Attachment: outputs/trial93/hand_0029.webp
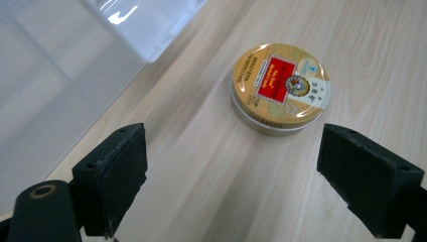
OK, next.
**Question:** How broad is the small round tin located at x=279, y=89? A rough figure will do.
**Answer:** approximately 7 centimeters

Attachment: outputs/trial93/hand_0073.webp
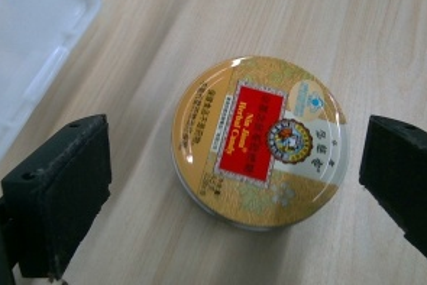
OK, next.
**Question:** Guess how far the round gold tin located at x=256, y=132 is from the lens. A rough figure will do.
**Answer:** approximately 12 centimeters

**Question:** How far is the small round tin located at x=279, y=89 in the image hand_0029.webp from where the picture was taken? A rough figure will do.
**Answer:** approximately 15 centimeters

